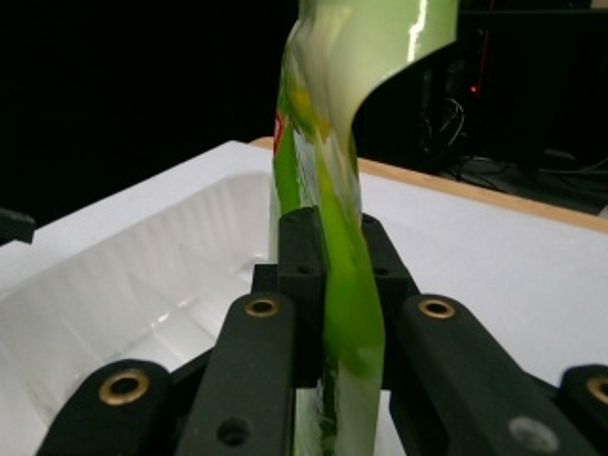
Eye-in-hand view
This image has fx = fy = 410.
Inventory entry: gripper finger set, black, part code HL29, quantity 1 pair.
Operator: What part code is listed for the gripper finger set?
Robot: The part code listed for the gripper finger set is HL29.
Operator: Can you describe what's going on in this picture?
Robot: A black gripper is holding a shiny green and white package upright between its jaws. Behind it, a clear plastic tray with compartments sits on a white tabletop with a wooden-looking edge. The background is dark, with some cables and a small red light visible on the right.
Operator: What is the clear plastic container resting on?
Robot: The clear plastic container is resting on a white tabletop.
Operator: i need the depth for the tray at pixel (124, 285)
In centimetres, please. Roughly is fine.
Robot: 32 cm.
